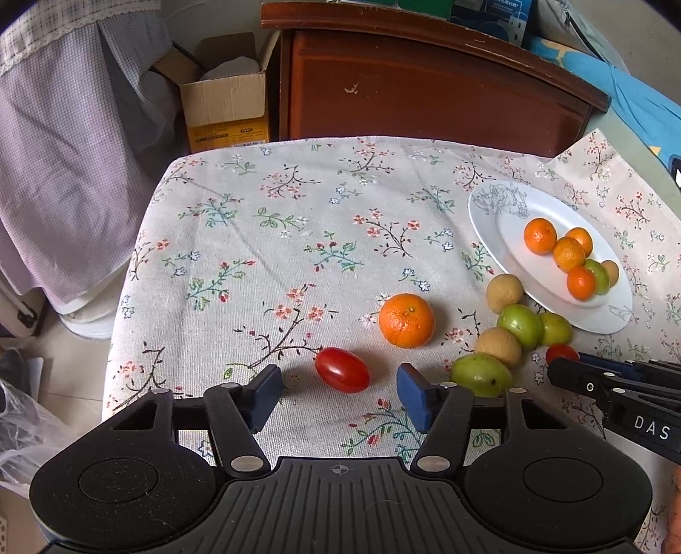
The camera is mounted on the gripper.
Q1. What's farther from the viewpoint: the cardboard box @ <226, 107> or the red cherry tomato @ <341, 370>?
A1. The cardboard box.

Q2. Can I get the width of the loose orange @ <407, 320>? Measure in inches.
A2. About 1.3 inches.

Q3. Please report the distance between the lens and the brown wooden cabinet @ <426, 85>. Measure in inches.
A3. About 11.5 inches.

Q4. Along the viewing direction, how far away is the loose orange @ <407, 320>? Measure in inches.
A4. About 6.8 inches.

